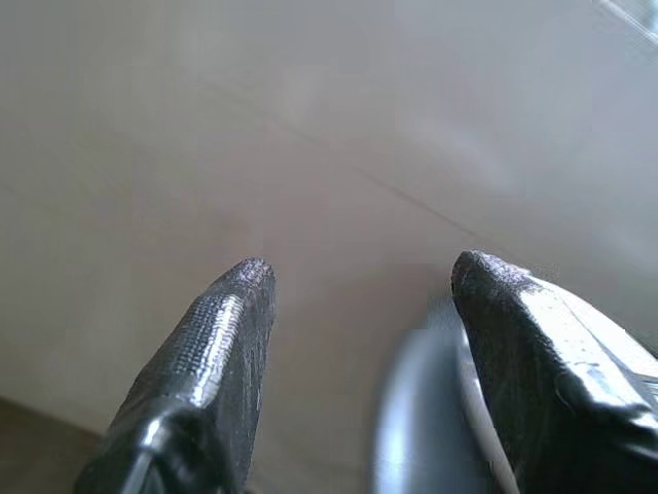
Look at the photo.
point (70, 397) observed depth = 87.4 centimetres.
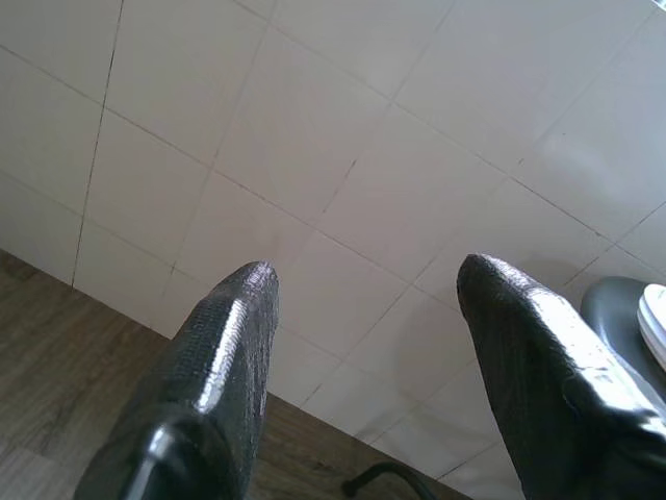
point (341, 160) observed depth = 62.8 centimetres.
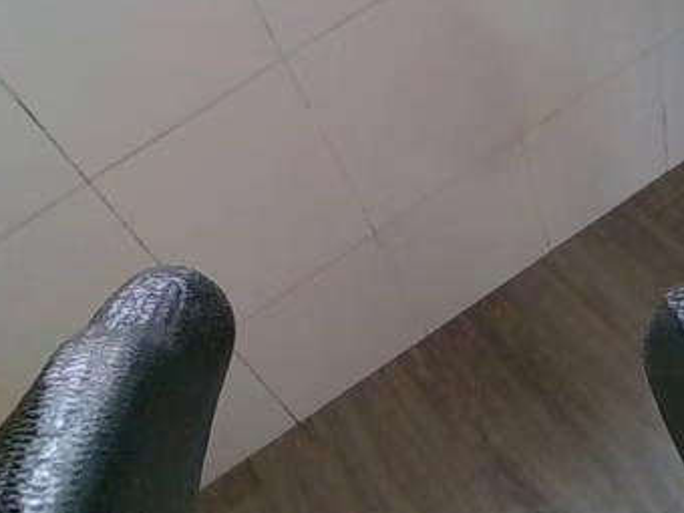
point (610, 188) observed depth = 100.2 centimetres.
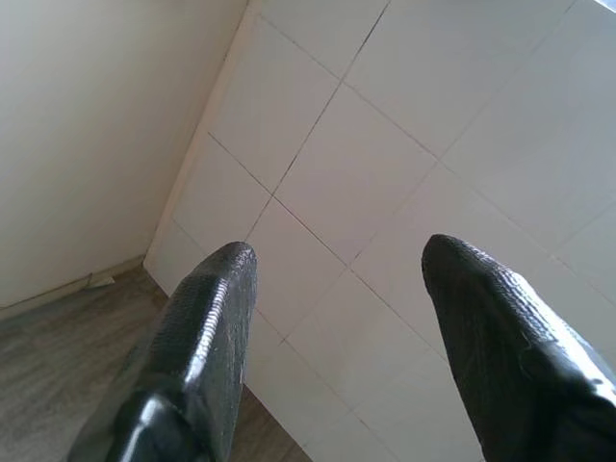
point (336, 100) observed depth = 62.1 centimetres.
